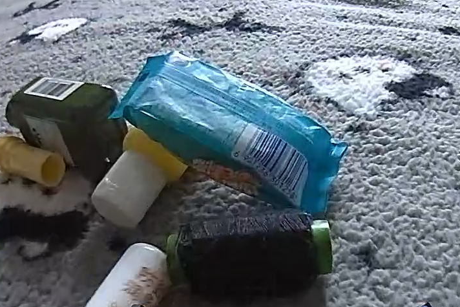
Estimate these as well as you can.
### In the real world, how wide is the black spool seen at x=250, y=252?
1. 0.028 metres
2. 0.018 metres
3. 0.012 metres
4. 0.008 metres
1

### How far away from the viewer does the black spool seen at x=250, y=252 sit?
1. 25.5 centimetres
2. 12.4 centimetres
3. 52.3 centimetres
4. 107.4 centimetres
2

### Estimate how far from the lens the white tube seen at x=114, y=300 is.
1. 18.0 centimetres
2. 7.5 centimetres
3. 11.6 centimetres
3

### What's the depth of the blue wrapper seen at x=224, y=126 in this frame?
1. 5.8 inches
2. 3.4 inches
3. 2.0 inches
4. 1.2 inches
1

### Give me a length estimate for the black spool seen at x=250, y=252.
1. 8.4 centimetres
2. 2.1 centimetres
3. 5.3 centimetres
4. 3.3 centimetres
3

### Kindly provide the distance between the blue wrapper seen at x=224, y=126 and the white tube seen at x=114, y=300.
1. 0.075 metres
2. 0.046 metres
1

